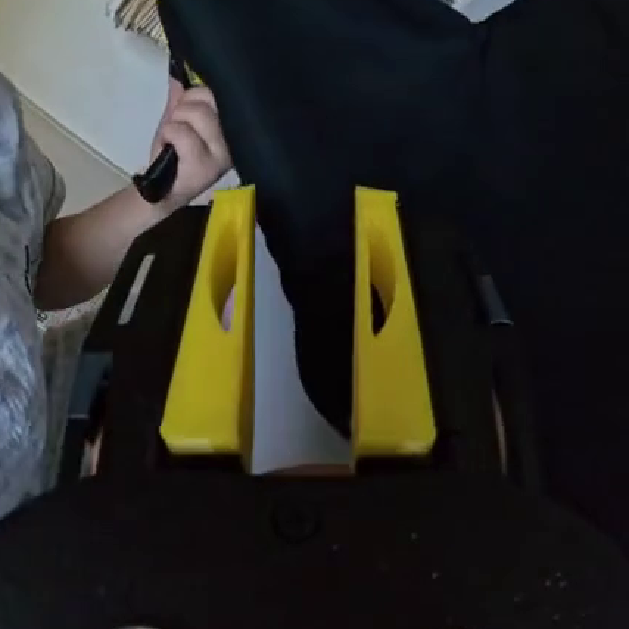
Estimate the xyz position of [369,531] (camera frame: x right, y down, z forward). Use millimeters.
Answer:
(7, 29, 53)

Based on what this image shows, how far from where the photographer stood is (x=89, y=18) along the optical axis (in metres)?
1.92

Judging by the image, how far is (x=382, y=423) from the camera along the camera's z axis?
2.71 inches

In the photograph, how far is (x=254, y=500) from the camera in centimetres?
5.5

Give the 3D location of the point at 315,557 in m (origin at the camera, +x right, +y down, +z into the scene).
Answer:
(0.000, 0.032, 0.051)

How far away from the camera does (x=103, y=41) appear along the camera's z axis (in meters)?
2.03

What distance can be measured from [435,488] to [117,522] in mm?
43

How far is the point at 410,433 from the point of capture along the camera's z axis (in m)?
0.07

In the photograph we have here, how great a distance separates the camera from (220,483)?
0.185 feet

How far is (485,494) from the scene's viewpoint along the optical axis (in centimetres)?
5.6

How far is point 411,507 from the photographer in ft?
0.18

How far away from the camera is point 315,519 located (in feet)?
0.18

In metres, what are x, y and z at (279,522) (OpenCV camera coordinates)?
(-0.004, 0.028, 0.054)
